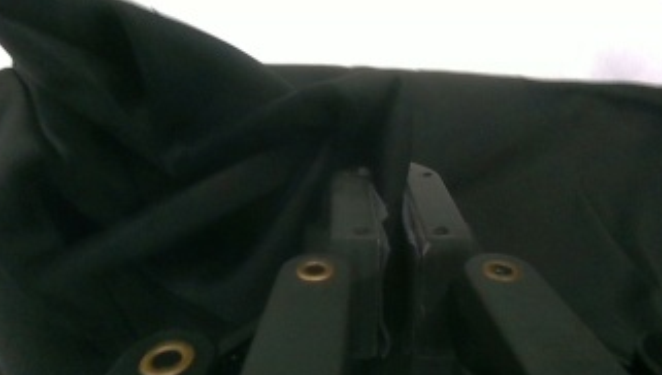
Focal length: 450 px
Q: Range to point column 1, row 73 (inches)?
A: 6.7
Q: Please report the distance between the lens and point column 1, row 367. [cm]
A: 11.8
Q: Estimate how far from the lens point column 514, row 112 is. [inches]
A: 9.6
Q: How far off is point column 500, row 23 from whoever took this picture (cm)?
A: 28.7
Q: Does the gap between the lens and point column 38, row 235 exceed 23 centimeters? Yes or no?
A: no
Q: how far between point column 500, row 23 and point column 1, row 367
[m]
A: 0.301
